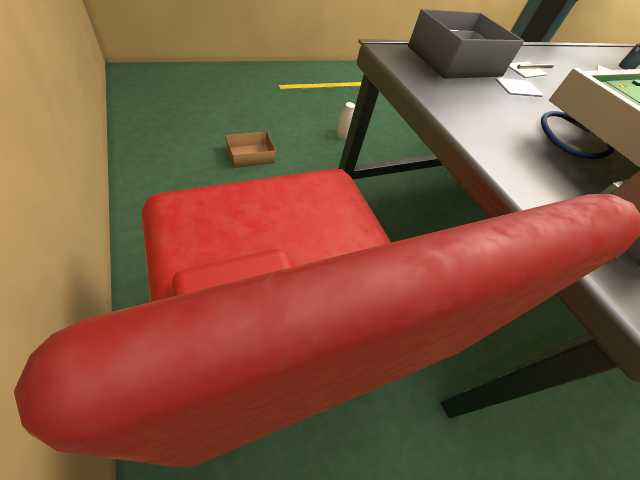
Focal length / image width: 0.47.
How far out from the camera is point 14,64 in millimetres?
848

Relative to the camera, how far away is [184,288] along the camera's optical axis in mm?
632

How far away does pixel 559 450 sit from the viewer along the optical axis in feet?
3.760

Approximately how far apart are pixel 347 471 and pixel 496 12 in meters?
3.884

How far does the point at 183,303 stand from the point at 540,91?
1392 mm

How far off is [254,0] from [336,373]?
2685 millimetres

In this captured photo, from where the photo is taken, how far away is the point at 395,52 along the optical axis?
1120 mm

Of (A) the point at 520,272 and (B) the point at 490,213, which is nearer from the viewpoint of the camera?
(A) the point at 520,272

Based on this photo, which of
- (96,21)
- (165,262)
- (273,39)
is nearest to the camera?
(165,262)

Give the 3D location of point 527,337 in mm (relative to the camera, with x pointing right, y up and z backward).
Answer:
(932, -438, -1409)

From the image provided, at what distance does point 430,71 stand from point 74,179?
1293 mm

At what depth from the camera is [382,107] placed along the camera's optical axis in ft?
7.953

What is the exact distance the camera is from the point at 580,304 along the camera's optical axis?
2.036 feet

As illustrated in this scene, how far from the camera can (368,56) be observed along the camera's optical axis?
1.094 m

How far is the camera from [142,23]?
2084 mm

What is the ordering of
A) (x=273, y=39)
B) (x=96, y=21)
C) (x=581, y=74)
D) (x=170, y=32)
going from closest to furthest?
1. (x=581, y=74)
2. (x=96, y=21)
3. (x=170, y=32)
4. (x=273, y=39)

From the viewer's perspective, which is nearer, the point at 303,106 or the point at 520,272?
the point at 520,272

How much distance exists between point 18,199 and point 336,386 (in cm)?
84.1

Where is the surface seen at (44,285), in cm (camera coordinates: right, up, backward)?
(-66.1, -10.9, -75.2)

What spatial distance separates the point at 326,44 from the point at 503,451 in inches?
114.48

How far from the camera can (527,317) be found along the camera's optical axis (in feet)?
4.834

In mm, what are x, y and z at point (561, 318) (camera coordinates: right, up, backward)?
(1157, -376, -1502)
